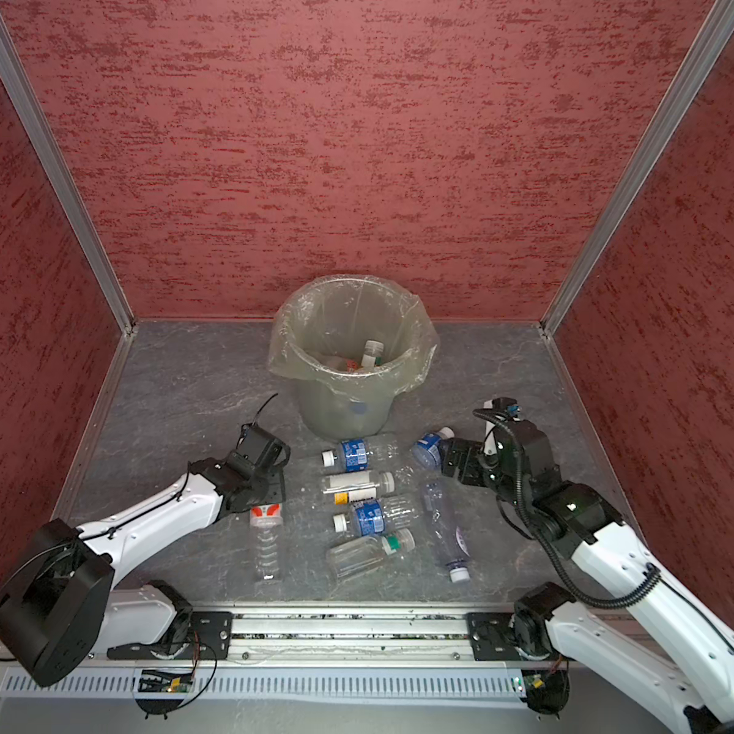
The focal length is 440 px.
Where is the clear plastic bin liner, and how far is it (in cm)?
(358, 339), 101.0 cm
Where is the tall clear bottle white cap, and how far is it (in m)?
(451, 526), 0.885 m
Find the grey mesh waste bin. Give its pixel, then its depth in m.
(350, 345), 1.021 m
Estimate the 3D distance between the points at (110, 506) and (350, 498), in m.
0.49
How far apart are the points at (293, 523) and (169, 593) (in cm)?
28.1
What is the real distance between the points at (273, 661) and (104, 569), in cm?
44.8
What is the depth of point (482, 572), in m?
0.83
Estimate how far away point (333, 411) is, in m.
0.92
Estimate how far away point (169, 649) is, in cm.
67.1
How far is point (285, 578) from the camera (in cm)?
82.0
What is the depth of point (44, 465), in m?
0.93
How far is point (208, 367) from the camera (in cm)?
114.1
